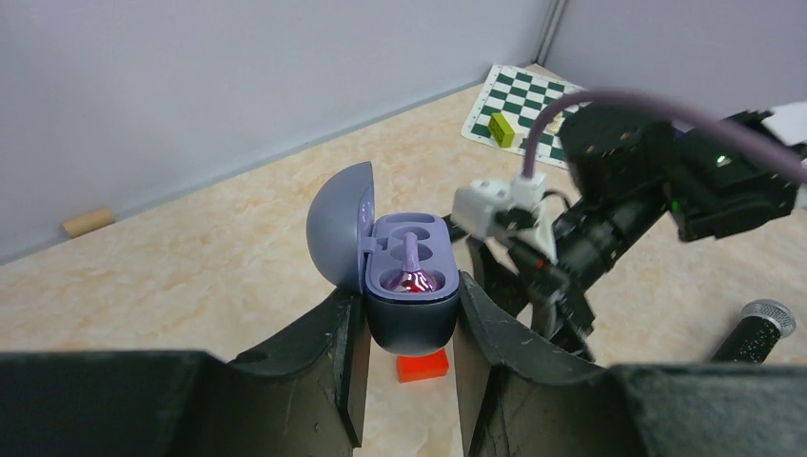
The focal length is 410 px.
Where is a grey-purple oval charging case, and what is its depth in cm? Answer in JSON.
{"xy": [354, 245], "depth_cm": 10.9}
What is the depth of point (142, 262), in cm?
49.4
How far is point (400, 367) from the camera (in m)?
0.421
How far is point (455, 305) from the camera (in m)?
0.116
